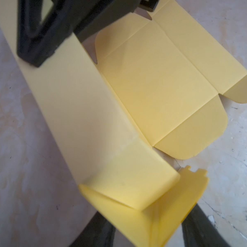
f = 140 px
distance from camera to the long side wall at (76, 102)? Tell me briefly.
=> Roughly 80 mm.
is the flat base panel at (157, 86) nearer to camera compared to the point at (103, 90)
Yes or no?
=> no
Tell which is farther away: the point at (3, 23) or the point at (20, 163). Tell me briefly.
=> Probably the point at (20, 163).
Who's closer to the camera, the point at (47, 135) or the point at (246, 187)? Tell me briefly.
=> The point at (246, 187) sits closer.
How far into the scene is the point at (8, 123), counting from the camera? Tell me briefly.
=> It's 234 mm away.
